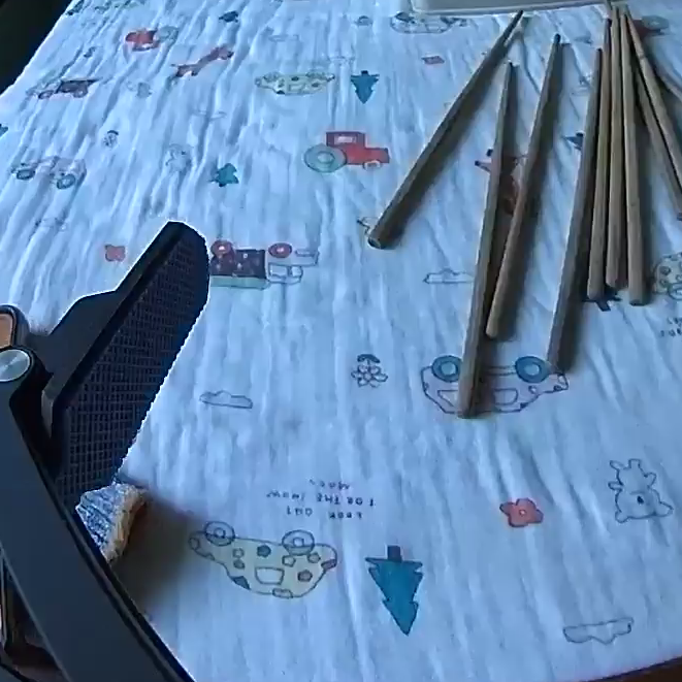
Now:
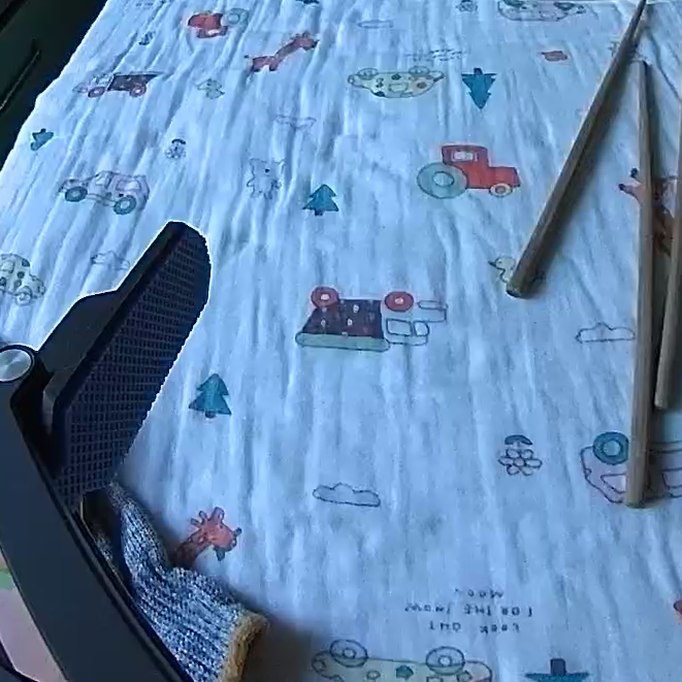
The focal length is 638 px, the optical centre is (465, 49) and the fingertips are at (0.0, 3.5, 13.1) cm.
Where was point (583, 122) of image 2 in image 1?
[448, 112]
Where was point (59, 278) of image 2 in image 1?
[9, 238]
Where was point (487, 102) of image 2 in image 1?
[369, 98]
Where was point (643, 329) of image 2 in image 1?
[481, 274]
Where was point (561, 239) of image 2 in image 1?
[419, 204]
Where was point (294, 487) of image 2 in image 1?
[186, 393]
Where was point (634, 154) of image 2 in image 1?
[491, 137]
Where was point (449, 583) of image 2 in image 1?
[305, 474]
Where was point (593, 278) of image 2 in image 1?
[444, 234]
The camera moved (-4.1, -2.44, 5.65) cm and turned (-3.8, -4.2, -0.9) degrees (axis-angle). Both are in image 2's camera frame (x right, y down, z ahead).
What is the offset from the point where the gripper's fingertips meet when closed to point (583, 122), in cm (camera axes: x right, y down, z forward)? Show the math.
In image 1: (448, 112)
Lens distortion: small
Corrected for the turn = (448, 112) rotated by (3.8, 4.2, 0.9) degrees = (494, 70)
Disparity in x = 494 - 583 = -89 px
Pixels from centre = 494 - 465 = 29 px
Depth = (focal length · move right - pixels from centre · move ahead) / disparity = (638 · (-4.1) - 29 · 5.65) / (-89) = (-2615.8 - 163.85) / (-89) = -2779.65 / (-89) = 31.2 cm
Right of the camera = (x - centre x) · depth / focal length = (583 - 465) · 31.2 / 638 = 5.8 cm
Down from the camera = (y - centre y) · depth / focal length = (122 - 49) · 31.2 / 638 = 3.6 cm
From the fingertips = (right, down, depth) - fingertips = (5.8, 3.6, 31.2) - (0.0, 3.5, 13.1) = (5.8, 0.1, 18.1) cm
Between the fingers? no
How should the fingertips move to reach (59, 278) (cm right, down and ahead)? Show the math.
In image 1: (9, 238)
Lens distortion: large, but it has little effect on this depth
Corrected for the turn = (9, 238) rotated by (3.8, 4.2, 0.9) degrees = (80, 179)
Disparity in y = 179 - 278 = -99 px
Pixels from centre = 179 - 49 = 130 px
Depth = (focal length · move down - pixels from centre · move ahead) / disparity = (638 · (-2.44) - 130 · 5.65) / (-99) = (-1556.72 - 734.5) / (-99) = -2291.22 / (-99) = 23.1 cm
Right of the camera ≈ -18.3 cm
Down from the camera ≈ 10.3 cm
From the fingertips = (right, down, depth) - fingertips = (-18.3, 10.3, 23.1) - (0.0, 3.5, 13.1) = (-18.3, 6.8, 10.0) cm
Between the fingers? no
